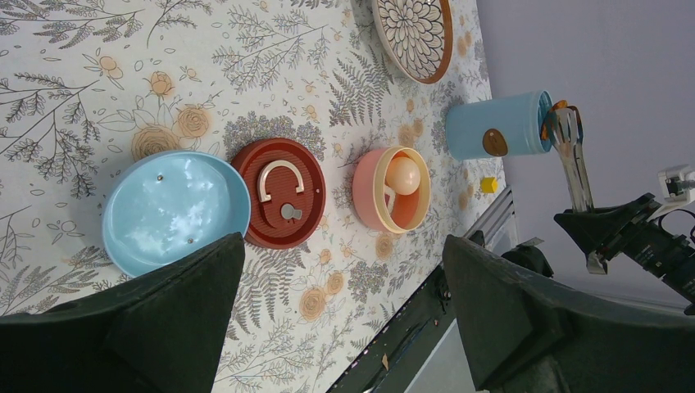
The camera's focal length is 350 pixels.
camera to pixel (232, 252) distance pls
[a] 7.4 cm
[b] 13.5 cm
b
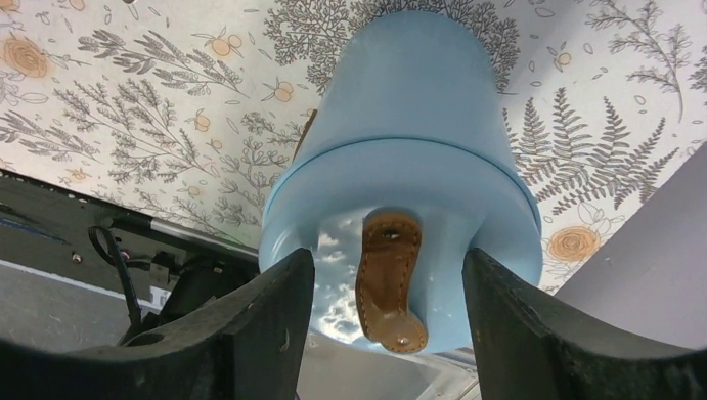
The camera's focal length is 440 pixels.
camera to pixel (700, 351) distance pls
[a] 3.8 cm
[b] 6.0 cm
a
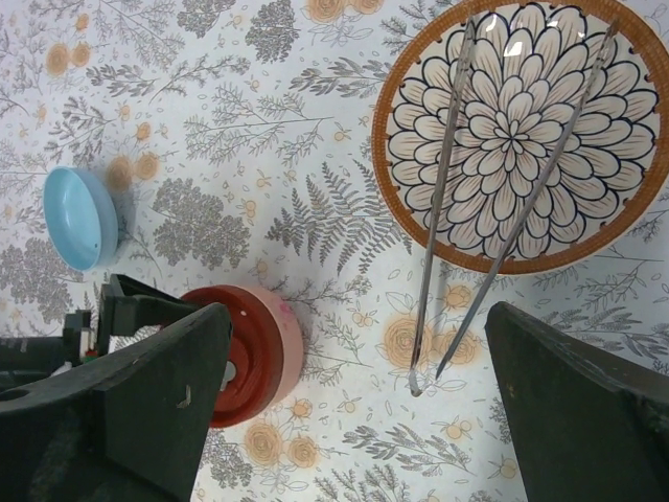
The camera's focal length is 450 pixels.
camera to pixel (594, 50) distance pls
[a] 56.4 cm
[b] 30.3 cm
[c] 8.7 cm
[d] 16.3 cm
b
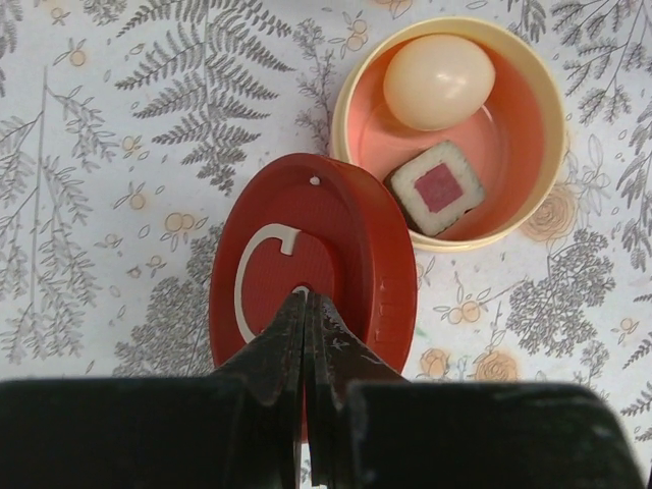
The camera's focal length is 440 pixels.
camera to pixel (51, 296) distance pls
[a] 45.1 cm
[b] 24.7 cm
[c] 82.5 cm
b
